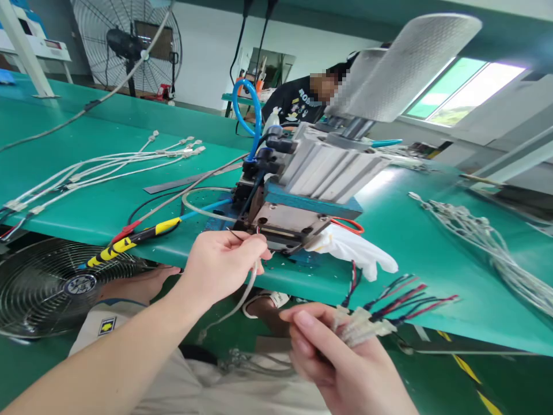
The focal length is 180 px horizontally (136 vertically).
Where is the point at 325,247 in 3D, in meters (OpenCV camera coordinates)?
(0.054, 0.064, 0.241)

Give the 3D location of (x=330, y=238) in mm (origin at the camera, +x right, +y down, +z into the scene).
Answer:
(59, 48, 237)

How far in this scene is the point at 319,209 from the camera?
0.547ft

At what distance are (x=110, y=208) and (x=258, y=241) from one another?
0.252 meters

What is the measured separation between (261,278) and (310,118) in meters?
1.440

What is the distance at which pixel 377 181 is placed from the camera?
951 millimetres

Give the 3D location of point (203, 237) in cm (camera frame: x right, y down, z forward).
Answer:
(-7.5, 4.1, 17.7)

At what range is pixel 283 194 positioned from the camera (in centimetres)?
15.5

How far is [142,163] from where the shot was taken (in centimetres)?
37.3

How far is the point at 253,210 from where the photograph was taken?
19.3cm

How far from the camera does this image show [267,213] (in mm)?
193

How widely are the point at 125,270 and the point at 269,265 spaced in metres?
0.644

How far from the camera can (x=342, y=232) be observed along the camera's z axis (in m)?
0.249

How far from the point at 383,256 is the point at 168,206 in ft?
1.059

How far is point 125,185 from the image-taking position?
291 mm

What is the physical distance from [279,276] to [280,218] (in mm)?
123

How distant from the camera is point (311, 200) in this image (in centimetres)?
16.1
